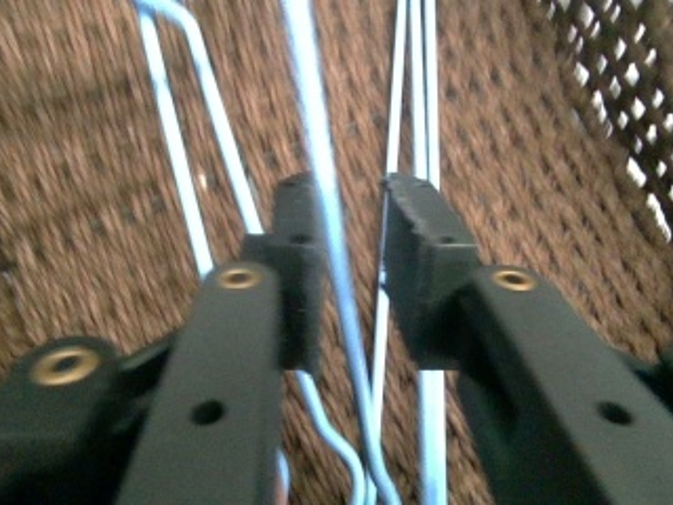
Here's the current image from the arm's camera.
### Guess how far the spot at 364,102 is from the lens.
18.8 centimetres

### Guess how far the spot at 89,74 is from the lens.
16.6 centimetres

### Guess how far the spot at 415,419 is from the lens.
16.7 centimetres

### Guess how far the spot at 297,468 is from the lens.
15.4 centimetres

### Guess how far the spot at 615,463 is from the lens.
4.8 centimetres

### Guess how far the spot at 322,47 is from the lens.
18.9 centimetres

